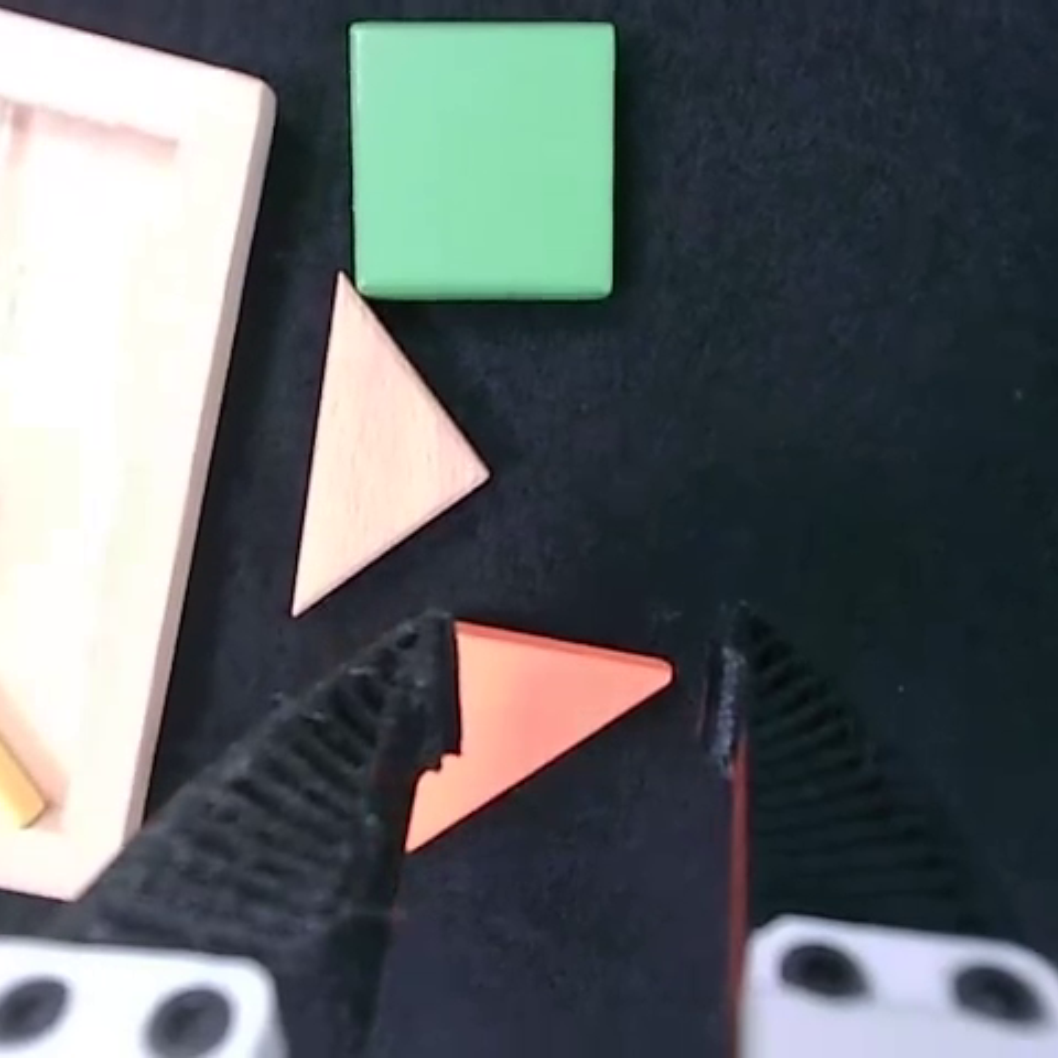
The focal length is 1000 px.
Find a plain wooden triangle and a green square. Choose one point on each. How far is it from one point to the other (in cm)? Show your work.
Plain wooden triangle: at (378, 452), depth ~ 14.3 cm
Green square: at (483, 162), depth ~ 13.8 cm
Difference across the image ~ 4.3 cm
Depth difference = 14.3 - 13.8 = 0.5 cm
Total distance = sqrt(difference across the image**2 + depth difference**2) = sqrt(4.3**2 + 0.5**2) = 4.3 cm
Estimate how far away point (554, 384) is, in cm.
15.0
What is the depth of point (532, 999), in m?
0.164
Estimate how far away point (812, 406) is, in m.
0.153
